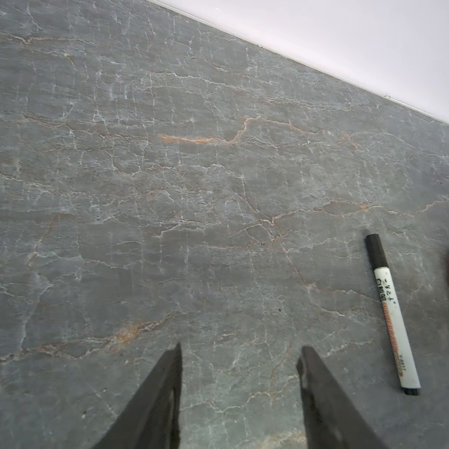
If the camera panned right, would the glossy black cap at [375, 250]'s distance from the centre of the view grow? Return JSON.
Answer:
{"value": "no"}
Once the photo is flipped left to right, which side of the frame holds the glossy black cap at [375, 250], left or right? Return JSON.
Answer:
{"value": "left"}
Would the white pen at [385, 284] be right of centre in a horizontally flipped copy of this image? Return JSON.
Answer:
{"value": "no"}
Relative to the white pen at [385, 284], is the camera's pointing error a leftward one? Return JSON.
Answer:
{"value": "yes"}
